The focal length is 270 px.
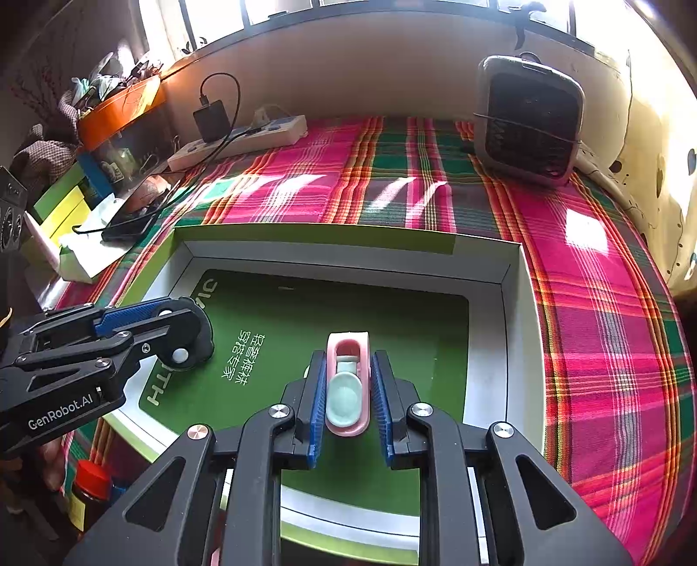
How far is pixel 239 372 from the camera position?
138 millimetres

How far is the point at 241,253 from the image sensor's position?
0.603 feet

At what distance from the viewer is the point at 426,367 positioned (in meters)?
0.128

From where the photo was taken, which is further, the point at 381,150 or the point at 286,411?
the point at 381,150

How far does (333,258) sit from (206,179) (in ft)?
0.895

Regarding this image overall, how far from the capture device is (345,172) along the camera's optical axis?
0.257 meters

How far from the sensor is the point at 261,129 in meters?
0.336

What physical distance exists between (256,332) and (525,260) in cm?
15.4

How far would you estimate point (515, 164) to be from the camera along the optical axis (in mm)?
213

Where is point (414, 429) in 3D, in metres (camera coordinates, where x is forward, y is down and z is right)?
(0.074, 0.043, 0.021)

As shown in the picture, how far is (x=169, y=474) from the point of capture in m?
0.047

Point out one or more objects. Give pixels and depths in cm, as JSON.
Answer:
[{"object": "shallow cardboard box", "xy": [521, 304], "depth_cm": 11.4}, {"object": "white power strip", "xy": [243, 141], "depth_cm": 33.3}, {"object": "small grey fan heater", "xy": [529, 119], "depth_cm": 17.1}]

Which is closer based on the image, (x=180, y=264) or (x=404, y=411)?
(x=404, y=411)

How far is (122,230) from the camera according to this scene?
23.7 cm

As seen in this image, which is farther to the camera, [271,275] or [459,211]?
[459,211]

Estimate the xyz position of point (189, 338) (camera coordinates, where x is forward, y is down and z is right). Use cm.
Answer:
(13.6, 2.7, -9.2)

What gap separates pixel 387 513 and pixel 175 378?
5.59 inches

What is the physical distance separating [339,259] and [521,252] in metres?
0.106
